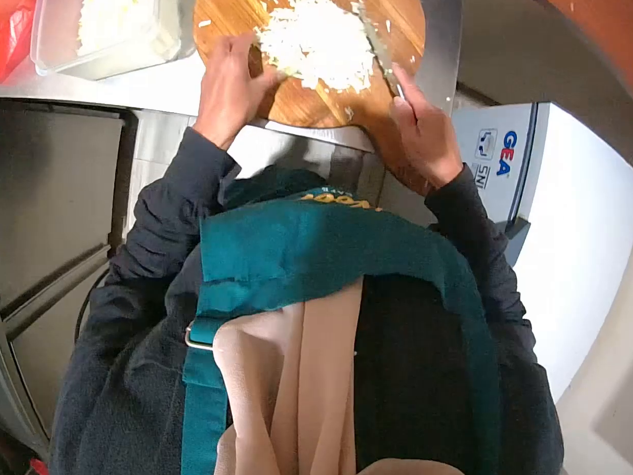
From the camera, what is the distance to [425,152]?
31.1 cm

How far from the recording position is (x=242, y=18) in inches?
12.85

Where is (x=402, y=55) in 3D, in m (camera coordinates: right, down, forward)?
(0.122, -0.242, 0.366)

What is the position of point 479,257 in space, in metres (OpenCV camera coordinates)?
(0.185, 0.026, 0.324)

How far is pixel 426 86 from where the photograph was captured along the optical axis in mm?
403

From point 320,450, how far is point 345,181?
3.834 ft

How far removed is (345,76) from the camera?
0.362 meters

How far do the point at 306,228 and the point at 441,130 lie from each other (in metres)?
0.187

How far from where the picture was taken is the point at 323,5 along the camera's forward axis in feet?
1.082

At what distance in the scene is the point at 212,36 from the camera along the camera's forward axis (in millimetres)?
329

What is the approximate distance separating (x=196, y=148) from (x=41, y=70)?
250mm

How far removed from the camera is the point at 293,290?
0.198 metres

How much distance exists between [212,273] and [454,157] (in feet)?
0.876

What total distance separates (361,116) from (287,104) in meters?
0.096

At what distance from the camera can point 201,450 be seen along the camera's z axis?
0.128 m

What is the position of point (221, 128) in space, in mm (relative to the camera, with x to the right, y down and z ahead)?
(-91, -105, 283)

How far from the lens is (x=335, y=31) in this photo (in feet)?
1.126
